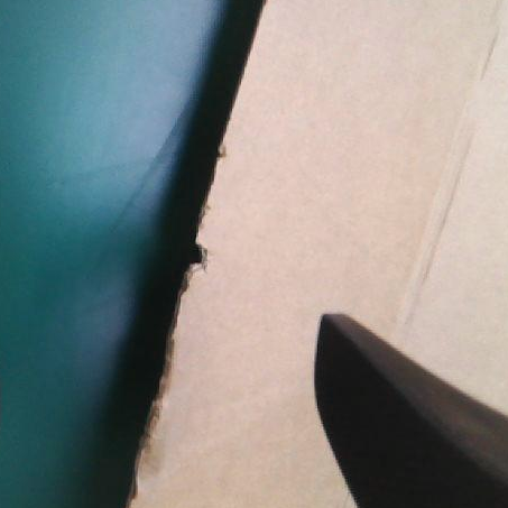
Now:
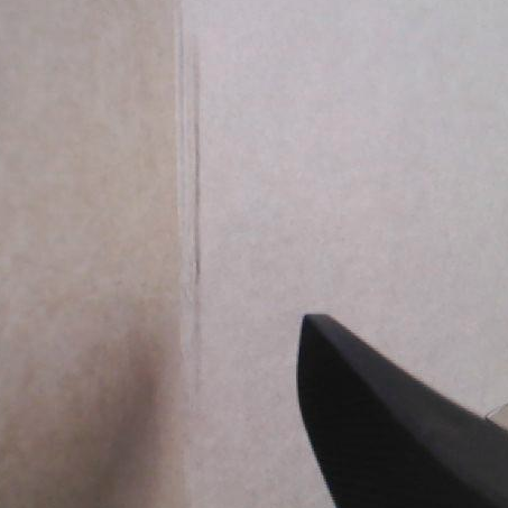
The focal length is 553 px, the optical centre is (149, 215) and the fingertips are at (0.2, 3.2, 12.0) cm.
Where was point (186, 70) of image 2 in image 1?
[461, 141]
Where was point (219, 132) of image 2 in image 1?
[471, 189]
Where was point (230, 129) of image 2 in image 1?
[478, 190]
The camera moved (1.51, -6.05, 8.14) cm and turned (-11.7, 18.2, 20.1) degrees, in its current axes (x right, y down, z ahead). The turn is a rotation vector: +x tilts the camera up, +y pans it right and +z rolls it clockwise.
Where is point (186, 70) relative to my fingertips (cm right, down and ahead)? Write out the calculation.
In image 1: (461, 141)
Lens distortion: small
Without the rotation = (461, 141) rotated by (11.7, -18.2, -20.1) degrees = (214, -33)
Parallax in y = -33 − 70 = -103 px
Pixels from centre = -33 − 215 = -248 px
Depth = (focal length × move down − pixels from centre × move ahead) ÷ parallax = (553 × (-6.05) − (-248) × 8.14) ÷ (-103) = (-3345.65 − (-2018.72)) ÷ (-103) = -1326.93 ÷ (-103) = 12.9 cm
Right of the camera = (x − centre x) × depth ÷ focal length = (186 − 149) × 12.9 ÷ 553 = 0.9 cm
Down from the camera = (y − centre y) × depth ÷ focal length = (70 − 215) × 12.9 ÷ 553 = -3.4 cm
Offset = (right, down, depth) − fingertips = (0.9, -3.4, 12.9) − (0.2, 3.2, 12.0) = (0.7, -6.6, 0.9) cm
Between the fingers? no
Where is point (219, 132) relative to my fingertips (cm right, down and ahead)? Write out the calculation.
In image 1: (471, 189)
Lens distortion: small
Without the rotation = (471, 189) rotated by (11.7, -18.2, -20.1) degrees = (234, 10)
Parallax in y = 10 − 132 = -122 px
Pixels from centre = 10 − 215 = -205 px
Depth = (focal length × move down − pixels from centre × move ahead) ÷ parallax = (553 × (-6.05) − (-205) × 8.14) ÷ (-122) = (-3345.65 − (-1668.7)) ÷ (-122) = -1676.95 ÷ (-122) = 13.7 cm
Right of the camera = (x − centre x) × depth ÷ focal length = (219 − 149) × 13.7 ÷ 553 = 1.7 cm
Down from the camera = (y − centre y) × depth ÷ focal length = (132 − 215) × 13.7 ÷ 553 = -2.1 cm
Offset = (right, down, depth) − fingertips = (1.7, -2.1, 13.7) − (0.2, 3.2, 12.0) = (1.5, -5.3, 1.7) cm
Between the fingers? no
